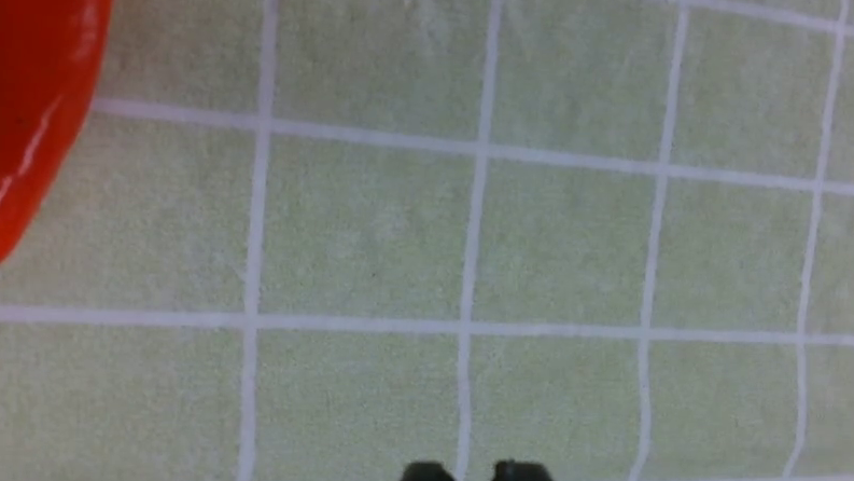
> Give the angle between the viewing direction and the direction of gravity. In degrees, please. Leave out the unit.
22
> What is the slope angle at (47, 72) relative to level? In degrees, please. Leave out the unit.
17
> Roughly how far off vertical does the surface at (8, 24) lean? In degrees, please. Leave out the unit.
71
